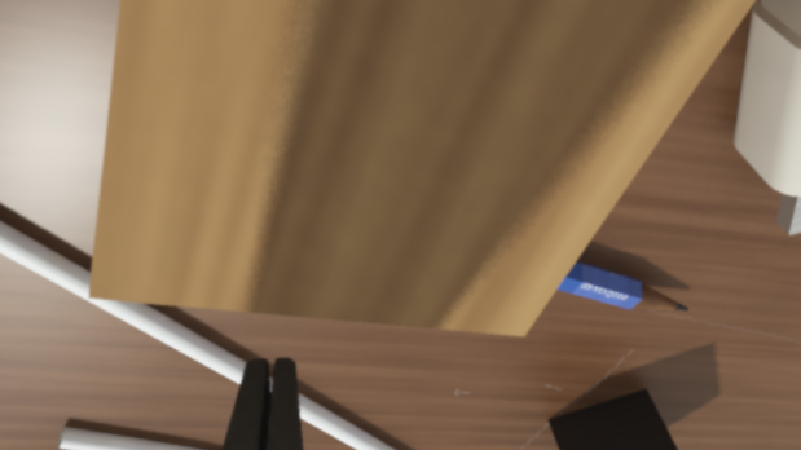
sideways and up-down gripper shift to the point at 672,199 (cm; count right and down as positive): [7.8, -1.4]
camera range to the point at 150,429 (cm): 17.2
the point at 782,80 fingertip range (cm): 9.3
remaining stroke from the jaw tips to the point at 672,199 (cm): 3.3
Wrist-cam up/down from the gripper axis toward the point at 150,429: down
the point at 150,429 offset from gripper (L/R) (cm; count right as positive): -3.4
